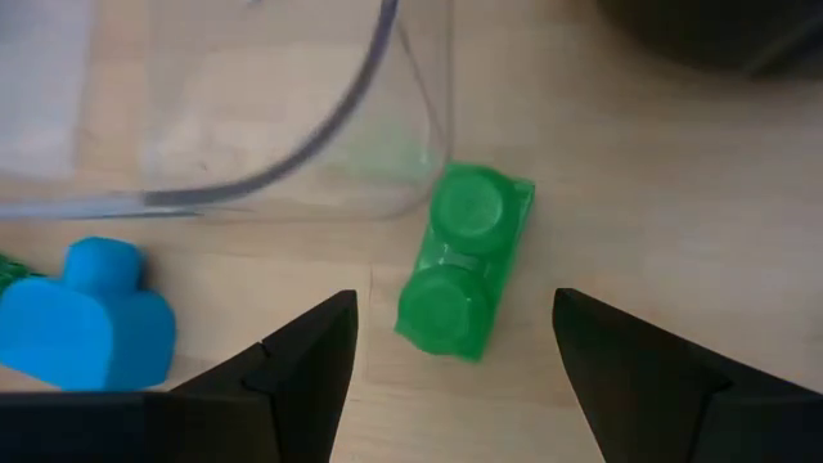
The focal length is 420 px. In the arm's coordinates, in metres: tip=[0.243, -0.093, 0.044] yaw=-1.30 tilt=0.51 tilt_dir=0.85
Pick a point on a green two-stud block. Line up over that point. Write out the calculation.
Green two-stud block: at (463, 259)
Where the gripper would land: (463, 299)
Offset right in the picture ≈ -0.001 m
Offset up in the picture ≈ 0.013 m
Picture right, in the arm's axes = (cos(yaw), sin(yaw)) = (cos(-1.30), sin(-1.30)) = (0.267, -0.964)
Picture up, in the arm's axes = (-sin(yaw), cos(yaw)) = (0.964, 0.267)
Move = offset right × picture right + offset up × picture up = -0.001 × (0.267, -0.964) + 0.013 × (0.964, 0.267) = (0.012, 0.004) m
Goal = tip + move = (0.243, -0.093) + (0.012, 0.004) = (0.255, -0.089) m
Distance to move = √(0.012² + 0.004²) = 0.013 m
Already lined up (within 0.02 m)? 0.013 < 0.02, so yes
